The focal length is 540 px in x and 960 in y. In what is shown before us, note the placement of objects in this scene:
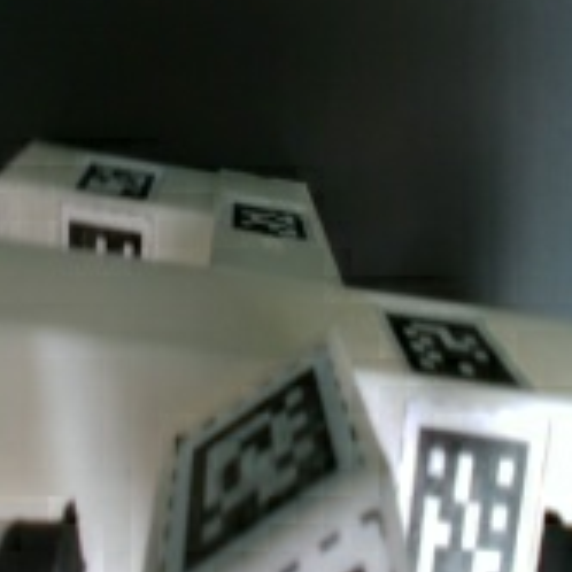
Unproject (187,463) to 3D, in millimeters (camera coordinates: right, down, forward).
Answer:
(-15, 15, 82)

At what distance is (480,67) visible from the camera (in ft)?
0.609

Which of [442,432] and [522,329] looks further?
[522,329]

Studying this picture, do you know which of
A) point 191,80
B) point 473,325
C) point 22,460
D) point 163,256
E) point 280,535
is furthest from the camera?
point 191,80

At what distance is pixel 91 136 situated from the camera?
17.9cm

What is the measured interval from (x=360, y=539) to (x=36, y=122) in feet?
0.506

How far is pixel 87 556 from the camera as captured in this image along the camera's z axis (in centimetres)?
9.4

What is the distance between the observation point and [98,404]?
0.299 feet

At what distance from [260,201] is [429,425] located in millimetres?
84

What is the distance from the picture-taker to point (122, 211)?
0.157m

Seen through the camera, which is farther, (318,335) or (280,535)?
(318,335)

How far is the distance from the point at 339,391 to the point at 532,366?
0.047 m

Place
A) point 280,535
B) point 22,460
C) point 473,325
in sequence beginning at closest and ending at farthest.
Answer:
point 280,535 < point 22,460 < point 473,325

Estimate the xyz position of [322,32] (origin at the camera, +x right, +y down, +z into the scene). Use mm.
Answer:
(12, -47, 180)

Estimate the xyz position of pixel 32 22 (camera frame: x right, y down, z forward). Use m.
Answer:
(-0.081, -0.047, 0.172)

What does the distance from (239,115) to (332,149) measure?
3.2 centimetres

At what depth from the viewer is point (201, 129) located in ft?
0.595

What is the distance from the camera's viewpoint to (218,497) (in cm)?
7.3

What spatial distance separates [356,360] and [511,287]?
4.87 inches

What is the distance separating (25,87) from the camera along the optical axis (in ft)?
0.573

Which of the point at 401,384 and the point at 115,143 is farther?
the point at 115,143

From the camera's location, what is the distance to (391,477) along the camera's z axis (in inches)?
2.40
